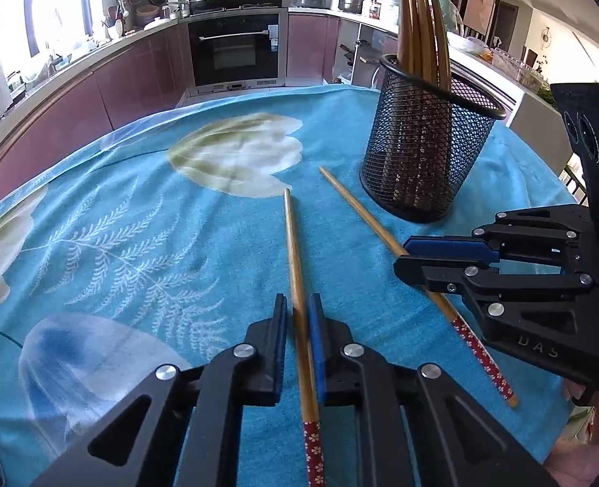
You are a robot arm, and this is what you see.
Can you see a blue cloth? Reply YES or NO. YES
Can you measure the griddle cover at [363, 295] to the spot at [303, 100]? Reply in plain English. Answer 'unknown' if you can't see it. unknown
